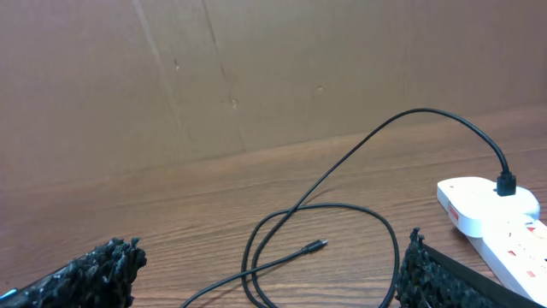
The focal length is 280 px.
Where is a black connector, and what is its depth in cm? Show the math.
Position in the image: (506, 189)
Opposite edges: (506, 172), (506, 195)
Size in the image = 195 - 172 = 23 px
True size ≈ 2.3 cm
Depth = focal length · true size / size in the image = 280 · 2.3 / 23 = 28.0 cm
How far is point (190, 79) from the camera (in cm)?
61.0
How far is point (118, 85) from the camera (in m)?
0.636
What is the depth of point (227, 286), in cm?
32.2
